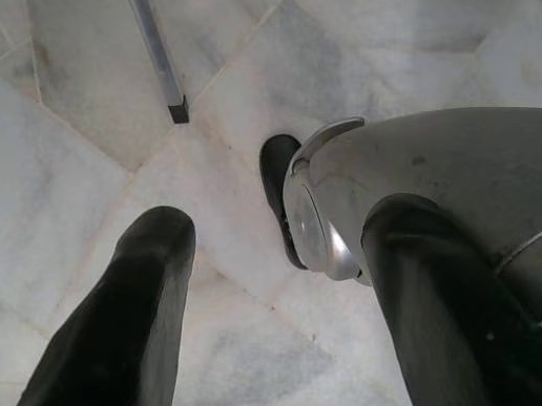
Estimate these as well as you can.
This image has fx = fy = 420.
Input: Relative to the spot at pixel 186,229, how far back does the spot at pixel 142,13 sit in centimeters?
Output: approximately 32.3 centimeters
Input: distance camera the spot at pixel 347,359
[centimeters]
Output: approximately 62.2 centimeters
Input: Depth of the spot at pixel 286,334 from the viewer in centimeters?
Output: approximately 61.8 centimeters
